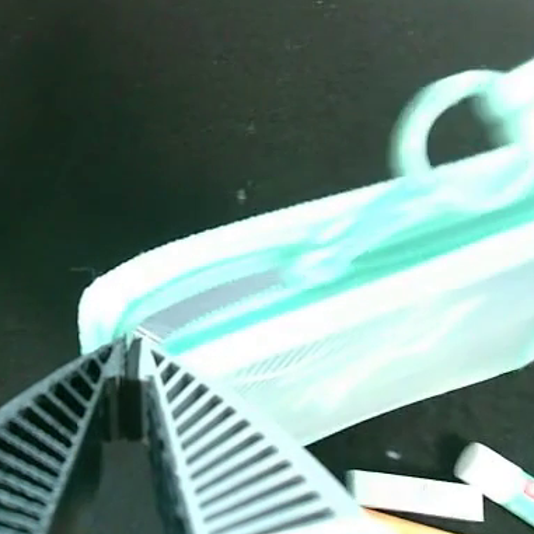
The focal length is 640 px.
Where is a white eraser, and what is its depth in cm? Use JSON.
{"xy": [374, 489], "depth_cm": 26.0}
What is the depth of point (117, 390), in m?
0.123
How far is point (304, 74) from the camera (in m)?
0.277
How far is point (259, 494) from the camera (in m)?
0.087
